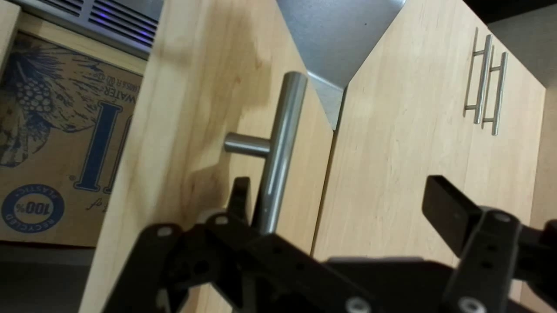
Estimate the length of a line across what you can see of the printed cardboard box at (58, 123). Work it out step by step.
Actual size ≈ 17.9 cm
Edges: (26, 242), (78, 51)
Apparent size = √((78 − 26)² + (242 − 51)²) = 198 px
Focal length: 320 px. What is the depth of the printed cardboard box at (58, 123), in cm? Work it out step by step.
Depth = focal length × actual size / apparent size = 320 × 17.9 / 198 = 28.9 cm
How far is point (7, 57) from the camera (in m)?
0.267
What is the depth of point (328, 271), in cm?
8.1
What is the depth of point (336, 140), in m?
0.467
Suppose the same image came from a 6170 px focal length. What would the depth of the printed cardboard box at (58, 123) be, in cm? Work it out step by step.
Depth = focal length × actual size / apparent size = 6170 × 17.9 / 198 = 557.8 cm
